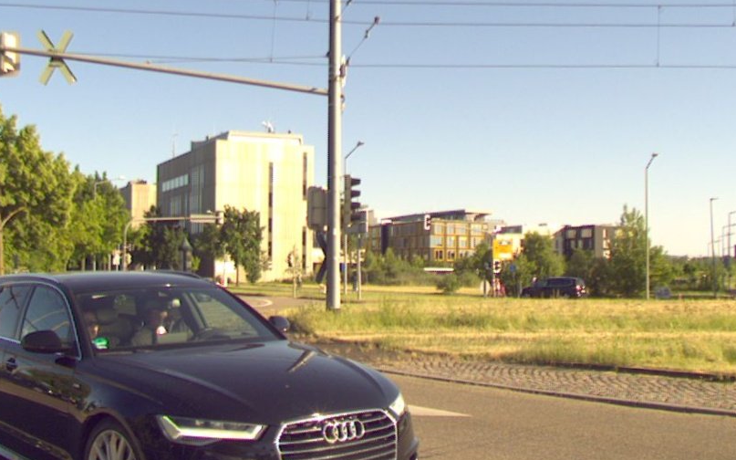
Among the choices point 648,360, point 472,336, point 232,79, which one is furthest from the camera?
point 232,79

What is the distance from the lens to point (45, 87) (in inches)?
752

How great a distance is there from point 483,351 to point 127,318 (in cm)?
873

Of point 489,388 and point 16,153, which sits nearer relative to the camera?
point 489,388

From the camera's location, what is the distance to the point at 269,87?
2053 centimetres

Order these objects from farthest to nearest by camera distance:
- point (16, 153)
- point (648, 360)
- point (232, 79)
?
point (16, 153) > point (232, 79) > point (648, 360)

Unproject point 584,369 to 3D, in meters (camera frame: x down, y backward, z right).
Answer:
(1.78, -12.35, 2.80)

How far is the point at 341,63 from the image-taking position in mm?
21064

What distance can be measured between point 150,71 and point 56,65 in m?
2.05

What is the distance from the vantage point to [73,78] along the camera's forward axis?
19.3 metres

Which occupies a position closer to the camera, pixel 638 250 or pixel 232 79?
pixel 232 79

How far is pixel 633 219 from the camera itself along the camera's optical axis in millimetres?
77022

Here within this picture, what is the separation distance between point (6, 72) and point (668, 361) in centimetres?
1442

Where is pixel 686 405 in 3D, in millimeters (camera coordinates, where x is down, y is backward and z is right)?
(1727, -9614, 3180)

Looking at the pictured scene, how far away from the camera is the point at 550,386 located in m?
10.9

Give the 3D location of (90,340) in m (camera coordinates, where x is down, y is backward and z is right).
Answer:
(0.71, -5.82, -1.83)

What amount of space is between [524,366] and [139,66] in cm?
1134

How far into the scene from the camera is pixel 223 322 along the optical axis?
6754 mm

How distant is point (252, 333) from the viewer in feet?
21.3

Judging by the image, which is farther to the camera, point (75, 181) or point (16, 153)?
point (75, 181)

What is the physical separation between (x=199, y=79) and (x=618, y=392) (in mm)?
12828

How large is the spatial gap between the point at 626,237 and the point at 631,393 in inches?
2701

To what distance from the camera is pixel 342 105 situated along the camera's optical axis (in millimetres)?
20934
